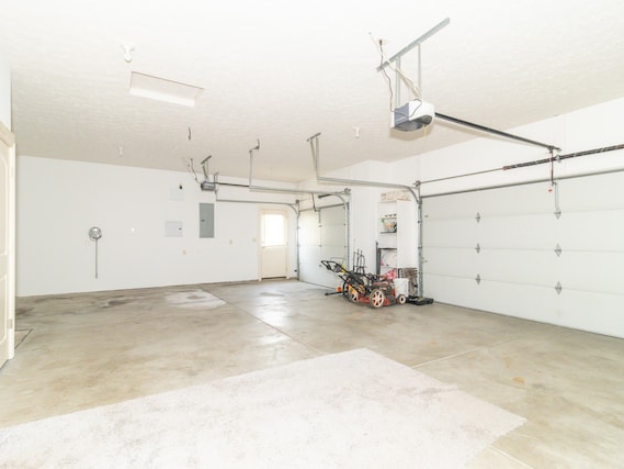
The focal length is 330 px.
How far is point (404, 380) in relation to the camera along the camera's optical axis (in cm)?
291

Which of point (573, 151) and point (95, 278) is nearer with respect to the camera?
point (573, 151)

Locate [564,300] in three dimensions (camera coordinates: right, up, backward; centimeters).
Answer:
(365, -95, -467)

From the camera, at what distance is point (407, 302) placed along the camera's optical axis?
638cm

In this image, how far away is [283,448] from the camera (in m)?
1.98

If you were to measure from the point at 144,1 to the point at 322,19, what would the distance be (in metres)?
1.36

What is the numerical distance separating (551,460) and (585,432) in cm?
51

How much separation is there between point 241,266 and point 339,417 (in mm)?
7644

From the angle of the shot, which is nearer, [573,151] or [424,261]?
[573,151]

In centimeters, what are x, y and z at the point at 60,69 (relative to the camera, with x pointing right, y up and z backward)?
(-266, 174, -350)

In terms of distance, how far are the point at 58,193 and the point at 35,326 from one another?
3.85 metres

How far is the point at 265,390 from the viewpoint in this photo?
2.75m

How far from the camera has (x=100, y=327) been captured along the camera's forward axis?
4712 mm

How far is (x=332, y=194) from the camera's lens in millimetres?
8368

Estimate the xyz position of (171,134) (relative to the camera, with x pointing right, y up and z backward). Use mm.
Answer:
(-2413, 1717, -5655)

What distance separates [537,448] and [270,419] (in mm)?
1708

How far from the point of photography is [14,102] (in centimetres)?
435

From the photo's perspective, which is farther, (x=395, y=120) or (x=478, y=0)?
(x=395, y=120)

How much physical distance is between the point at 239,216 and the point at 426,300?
5.73m

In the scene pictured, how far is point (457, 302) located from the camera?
6126 mm

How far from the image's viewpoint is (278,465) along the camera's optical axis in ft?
6.03

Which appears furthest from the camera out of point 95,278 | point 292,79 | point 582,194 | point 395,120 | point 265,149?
point 95,278

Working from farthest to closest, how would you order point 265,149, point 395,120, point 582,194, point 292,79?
1. point 265,149
2. point 582,194
3. point 292,79
4. point 395,120
